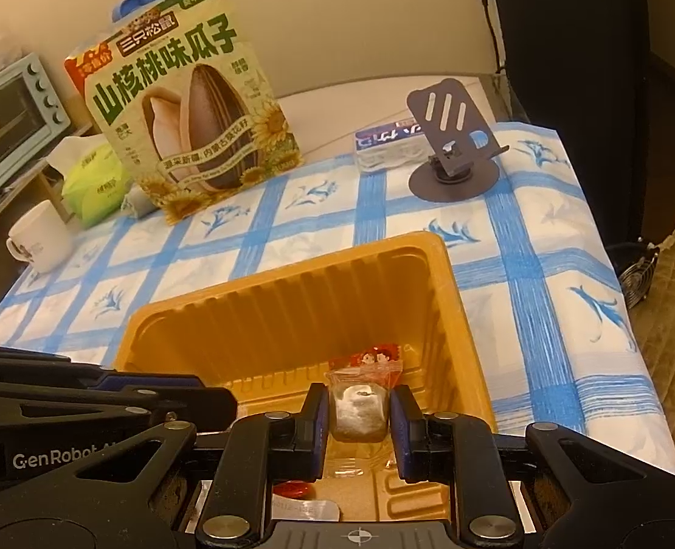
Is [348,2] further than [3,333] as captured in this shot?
Yes

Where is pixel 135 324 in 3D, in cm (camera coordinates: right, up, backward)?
(-14.0, -3.3, -29.4)

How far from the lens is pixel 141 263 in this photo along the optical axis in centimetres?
50.1

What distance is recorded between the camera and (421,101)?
0.374 metres

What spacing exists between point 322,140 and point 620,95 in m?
0.583

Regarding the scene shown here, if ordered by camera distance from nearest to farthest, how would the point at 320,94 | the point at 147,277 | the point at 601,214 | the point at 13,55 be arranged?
1. the point at 147,277
2. the point at 320,94
3. the point at 601,214
4. the point at 13,55

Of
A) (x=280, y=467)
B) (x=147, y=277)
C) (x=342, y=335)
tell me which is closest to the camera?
(x=280, y=467)

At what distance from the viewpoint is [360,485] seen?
226 millimetres

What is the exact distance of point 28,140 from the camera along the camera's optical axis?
44.75 inches

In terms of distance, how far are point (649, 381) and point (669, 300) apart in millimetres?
511

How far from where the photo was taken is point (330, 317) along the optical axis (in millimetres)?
289

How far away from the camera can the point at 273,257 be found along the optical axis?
420mm

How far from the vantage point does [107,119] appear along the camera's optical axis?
44.4cm

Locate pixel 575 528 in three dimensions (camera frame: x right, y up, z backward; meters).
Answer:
(0.034, -0.036, -0.051)

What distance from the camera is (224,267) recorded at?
436 mm

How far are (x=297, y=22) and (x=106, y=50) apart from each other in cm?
75.2

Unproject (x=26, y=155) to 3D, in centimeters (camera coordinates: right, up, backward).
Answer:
(-95.1, 36.6, -112.1)

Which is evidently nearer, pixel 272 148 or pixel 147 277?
pixel 147 277

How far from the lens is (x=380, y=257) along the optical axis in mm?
271

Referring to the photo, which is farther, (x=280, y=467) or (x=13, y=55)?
(x=13, y=55)

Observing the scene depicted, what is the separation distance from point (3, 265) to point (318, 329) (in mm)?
1520

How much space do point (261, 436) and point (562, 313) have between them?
241 millimetres

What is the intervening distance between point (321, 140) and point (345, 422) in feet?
1.663
